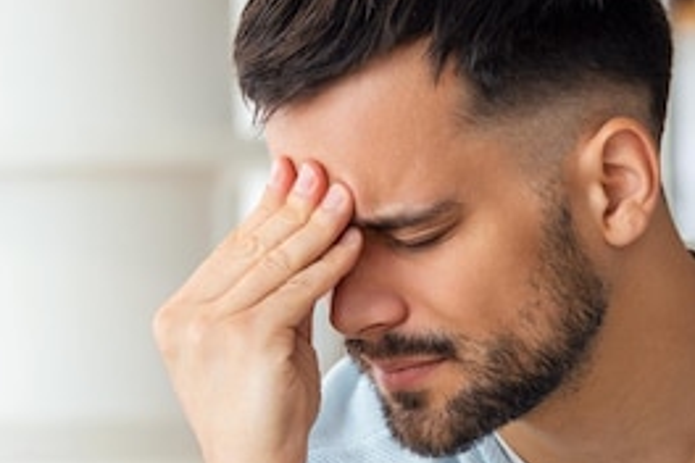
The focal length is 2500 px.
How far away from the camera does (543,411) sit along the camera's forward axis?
1.66 metres

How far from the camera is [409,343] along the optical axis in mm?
1575

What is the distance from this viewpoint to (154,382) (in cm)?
287

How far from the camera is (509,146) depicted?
1.62m

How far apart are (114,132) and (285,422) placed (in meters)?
1.24

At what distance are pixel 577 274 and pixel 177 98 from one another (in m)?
1.31

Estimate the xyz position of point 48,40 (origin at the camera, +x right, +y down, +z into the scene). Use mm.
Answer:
(-338, -216, 2854)

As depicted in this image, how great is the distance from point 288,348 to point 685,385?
0.28 metres

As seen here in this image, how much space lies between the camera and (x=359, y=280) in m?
1.57

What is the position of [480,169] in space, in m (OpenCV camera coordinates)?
(0.09, -0.04, 1.60)

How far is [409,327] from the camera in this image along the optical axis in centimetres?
158

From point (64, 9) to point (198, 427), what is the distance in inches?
50.6

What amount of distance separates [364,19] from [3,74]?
133 centimetres

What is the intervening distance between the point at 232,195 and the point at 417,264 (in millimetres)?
1594

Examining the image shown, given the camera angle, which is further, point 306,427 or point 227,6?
point 227,6

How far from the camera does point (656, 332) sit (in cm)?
168

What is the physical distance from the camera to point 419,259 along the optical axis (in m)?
1.57

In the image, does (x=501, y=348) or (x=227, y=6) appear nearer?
(x=501, y=348)

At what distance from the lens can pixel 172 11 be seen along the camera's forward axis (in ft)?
9.49

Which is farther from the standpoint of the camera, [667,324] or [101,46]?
[101,46]

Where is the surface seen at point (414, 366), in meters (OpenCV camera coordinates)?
(0.04, 0.09, 1.58)
